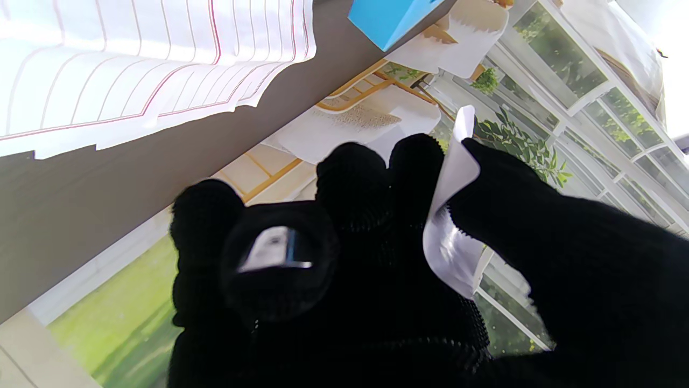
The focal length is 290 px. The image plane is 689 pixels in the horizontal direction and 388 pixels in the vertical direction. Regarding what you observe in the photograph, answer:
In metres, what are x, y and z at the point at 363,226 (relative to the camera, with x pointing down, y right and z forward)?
(0.009, 0.003, 0.081)

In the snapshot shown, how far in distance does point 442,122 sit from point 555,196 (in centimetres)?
65.1

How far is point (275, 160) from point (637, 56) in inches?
100.54

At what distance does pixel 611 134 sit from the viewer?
86.5 cm

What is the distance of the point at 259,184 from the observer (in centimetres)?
49.4

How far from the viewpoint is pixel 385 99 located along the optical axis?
2.133 feet

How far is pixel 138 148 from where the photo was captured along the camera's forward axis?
10.95 inches

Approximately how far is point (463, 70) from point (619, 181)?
49.6 centimetres

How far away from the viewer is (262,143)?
0.53m

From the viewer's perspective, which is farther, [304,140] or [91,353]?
[304,140]

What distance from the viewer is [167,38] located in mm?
158

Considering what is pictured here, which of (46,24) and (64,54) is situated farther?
(64,54)

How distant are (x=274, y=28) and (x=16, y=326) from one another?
1.583 ft

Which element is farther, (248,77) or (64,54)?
(248,77)

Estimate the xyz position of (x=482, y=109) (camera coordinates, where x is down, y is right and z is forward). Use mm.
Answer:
(-207, 331, 743)

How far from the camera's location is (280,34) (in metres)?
0.25

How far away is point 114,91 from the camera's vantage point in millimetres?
200

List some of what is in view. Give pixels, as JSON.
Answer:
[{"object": "label", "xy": [447, 248]}]
